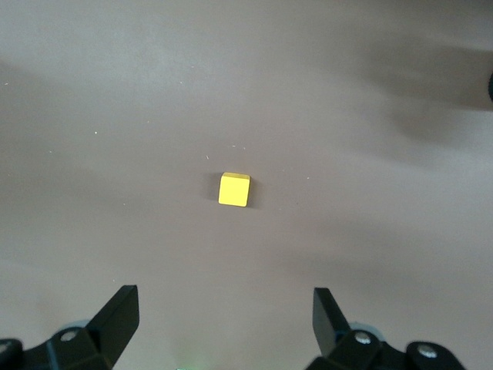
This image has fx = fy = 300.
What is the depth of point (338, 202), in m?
0.568
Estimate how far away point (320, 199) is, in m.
0.569
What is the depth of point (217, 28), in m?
0.519
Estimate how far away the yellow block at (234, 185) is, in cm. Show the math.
Real size ≈ 5.6 cm
Opposite edges: (232, 204), (236, 174)
Size in the image = √((236 - 232)² + (204 - 174)²) = 30 px
Depth = focal length × real size / size in the image = 300 × 5.6 / 30 = 56.0 cm
